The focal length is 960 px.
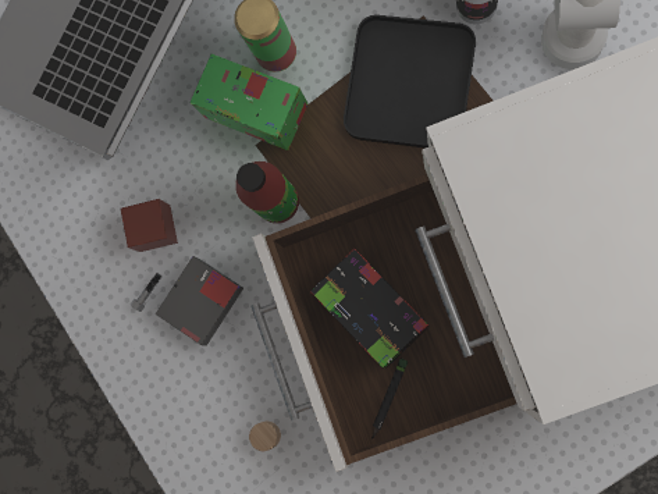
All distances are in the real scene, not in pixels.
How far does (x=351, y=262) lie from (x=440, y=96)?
9.84 inches

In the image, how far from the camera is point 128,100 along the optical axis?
1.246 metres

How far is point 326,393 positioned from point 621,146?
1.368 ft

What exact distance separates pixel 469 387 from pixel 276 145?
0.383m

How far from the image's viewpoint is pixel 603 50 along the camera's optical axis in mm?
1188

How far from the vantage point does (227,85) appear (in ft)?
3.819

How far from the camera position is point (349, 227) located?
3.891 ft

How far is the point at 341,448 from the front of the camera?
1.084 meters

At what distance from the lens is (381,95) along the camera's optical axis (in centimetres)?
121.2

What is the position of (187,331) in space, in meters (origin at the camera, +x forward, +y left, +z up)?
(1.182, 0.174, -0.104)

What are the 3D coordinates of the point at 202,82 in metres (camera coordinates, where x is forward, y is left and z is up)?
(1.169, 0.154, 0.199)

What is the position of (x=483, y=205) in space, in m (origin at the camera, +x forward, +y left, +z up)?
(0.961, -0.153, 0.041)

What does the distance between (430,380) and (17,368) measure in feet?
3.628

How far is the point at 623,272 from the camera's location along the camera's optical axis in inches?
36.85

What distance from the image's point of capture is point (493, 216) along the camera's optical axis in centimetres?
95.8

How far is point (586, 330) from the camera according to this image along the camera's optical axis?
3.064 feet

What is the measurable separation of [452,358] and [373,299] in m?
0.129
